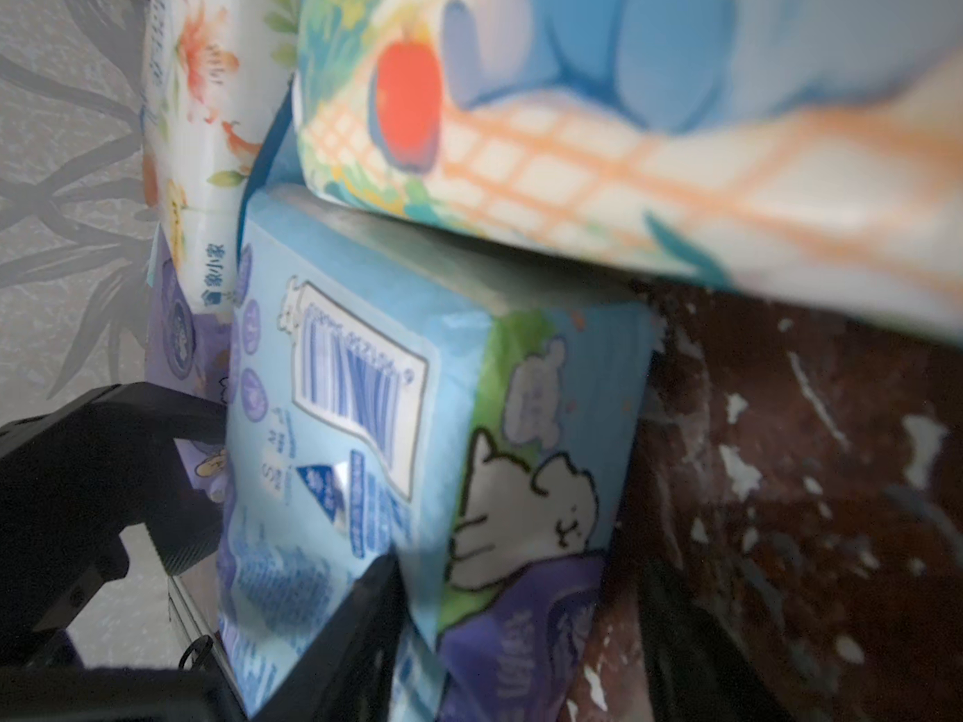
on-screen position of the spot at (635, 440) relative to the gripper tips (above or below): Above.
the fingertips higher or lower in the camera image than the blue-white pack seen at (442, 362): Lower.
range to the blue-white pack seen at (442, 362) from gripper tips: 2.1 inches.
